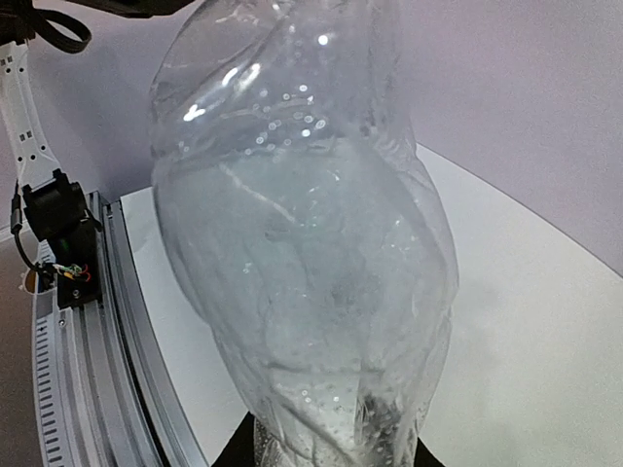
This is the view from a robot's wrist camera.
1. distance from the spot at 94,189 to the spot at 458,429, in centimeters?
About 73.8 centimeters.
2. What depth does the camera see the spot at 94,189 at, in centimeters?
About 60.4 centimeters.
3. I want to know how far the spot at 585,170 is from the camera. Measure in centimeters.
About 45.4 centimeters.
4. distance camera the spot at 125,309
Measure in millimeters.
About 386 millimeters.
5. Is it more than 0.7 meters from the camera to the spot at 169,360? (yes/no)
No.
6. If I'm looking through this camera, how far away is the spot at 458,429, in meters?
About 0.267 meters.
